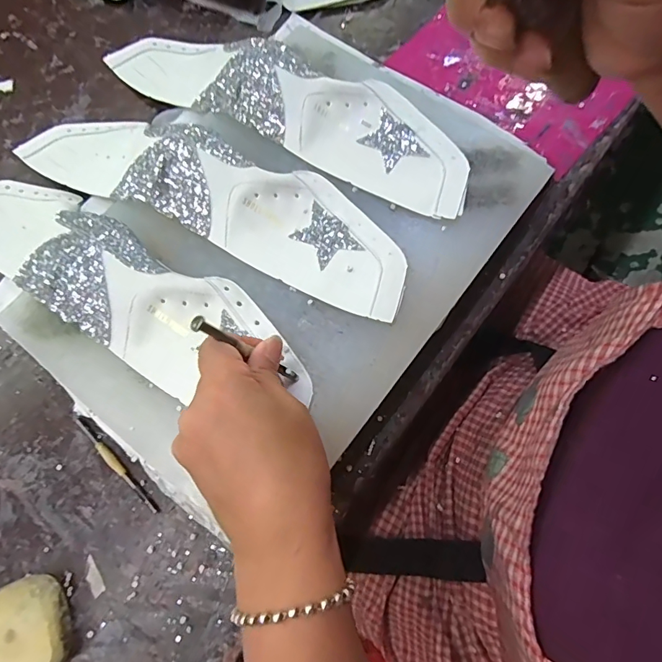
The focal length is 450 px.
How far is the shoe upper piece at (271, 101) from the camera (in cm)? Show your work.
Edges: (109, 53), (464, 207)
Real span ≈ 35.1 cm
Span in the image = √((464 − 109)² + (207 − 53)²) = 387 px
Depth = focal length × real span ÷ span in the image = 450 × 35.1 ÷ 387 = 40.8 cm
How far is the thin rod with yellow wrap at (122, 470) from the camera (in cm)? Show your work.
Edges: (78, 415), (154, 513)
Real span ≈ 9.6 cm
Span in the image = √((154 − 78)² + (513 − 415)²) = 124 px
Depth = focal length × real span ÷ span in the image = 450 × 9.6 ÷ 124 = 34.8 cm
